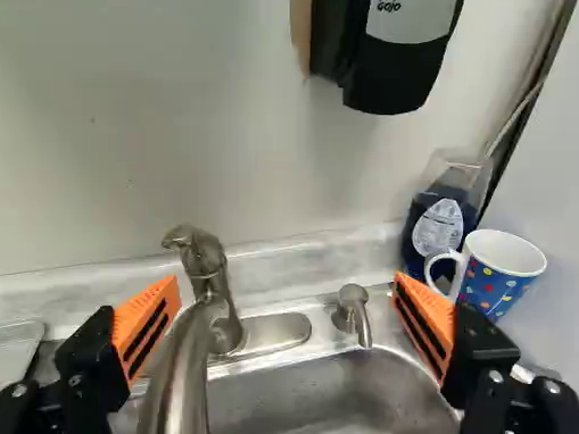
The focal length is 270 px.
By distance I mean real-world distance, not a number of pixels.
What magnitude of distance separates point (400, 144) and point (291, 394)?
1.325 ft

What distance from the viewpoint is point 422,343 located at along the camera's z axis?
14.4 cm

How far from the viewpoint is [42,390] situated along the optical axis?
0.338ft

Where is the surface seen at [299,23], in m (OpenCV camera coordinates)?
(0.011, -0.205, 0.286)

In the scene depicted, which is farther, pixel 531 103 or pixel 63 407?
pixel 531 103

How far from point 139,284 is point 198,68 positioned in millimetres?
310

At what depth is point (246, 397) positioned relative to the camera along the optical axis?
0.385 m

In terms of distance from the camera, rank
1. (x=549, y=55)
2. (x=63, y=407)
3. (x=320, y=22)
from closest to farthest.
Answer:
(x=63, y=407) → (x=320, y=22) → (x=549, y=55)

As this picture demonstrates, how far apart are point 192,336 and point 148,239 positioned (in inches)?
9.92

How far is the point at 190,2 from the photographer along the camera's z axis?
0.257 metres

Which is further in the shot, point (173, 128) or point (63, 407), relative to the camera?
point (173, 128)

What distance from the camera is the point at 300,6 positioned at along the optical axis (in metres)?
0.278

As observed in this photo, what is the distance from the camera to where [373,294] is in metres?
0.472

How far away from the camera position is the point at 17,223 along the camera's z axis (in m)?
0.336

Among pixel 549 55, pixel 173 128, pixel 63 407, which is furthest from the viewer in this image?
pixel 549 55

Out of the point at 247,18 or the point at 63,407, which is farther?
the point at 247,18

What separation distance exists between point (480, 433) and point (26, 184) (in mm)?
452

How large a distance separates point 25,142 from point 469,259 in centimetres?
54.4

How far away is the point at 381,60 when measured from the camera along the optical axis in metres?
0.236

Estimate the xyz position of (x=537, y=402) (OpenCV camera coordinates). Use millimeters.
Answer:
(92, 69, 99)

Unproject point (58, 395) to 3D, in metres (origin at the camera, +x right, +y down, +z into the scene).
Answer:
(-0.086, 0.067, 0.097)

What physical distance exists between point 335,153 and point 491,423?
0.334 metres

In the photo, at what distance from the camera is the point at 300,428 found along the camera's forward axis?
446 mm
